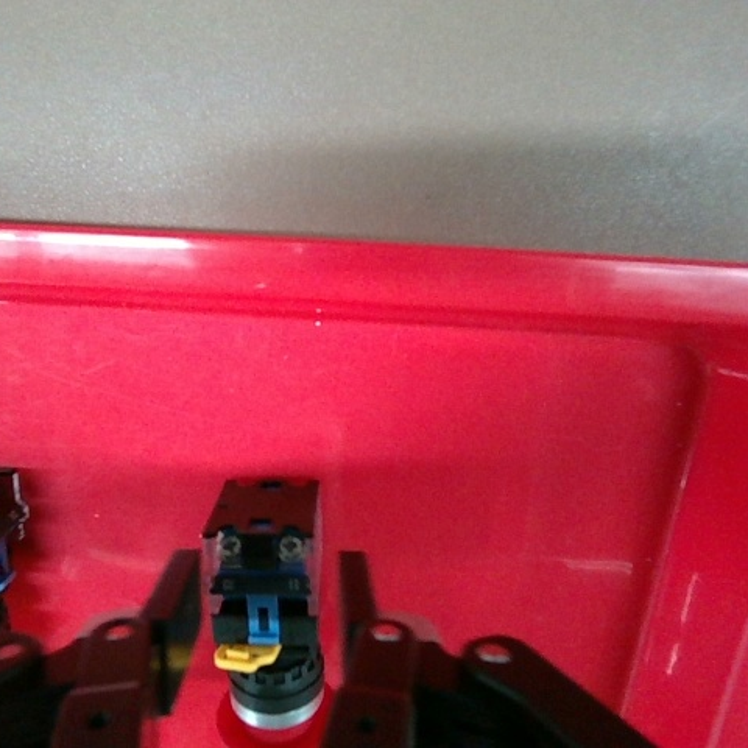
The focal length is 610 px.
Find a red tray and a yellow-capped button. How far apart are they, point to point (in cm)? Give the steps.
Red tray: pixel (552, 440), depth ≈ 18.0 cm
Yellow-capped button: pixel (240, 658), depth ≈ 16.0 cm
Gap in the image plane ≈ 10.7 cm
Depth gap = 18.0 - 16.0 = 2.0 cm
Total distance = sqrt(gap in the image plane^2 + depth gap^2) = sqrt(10.7^2 + 2.0^2) = 10.9 cm
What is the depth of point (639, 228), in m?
0.16
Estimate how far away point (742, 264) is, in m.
0.14
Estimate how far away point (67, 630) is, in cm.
21.1
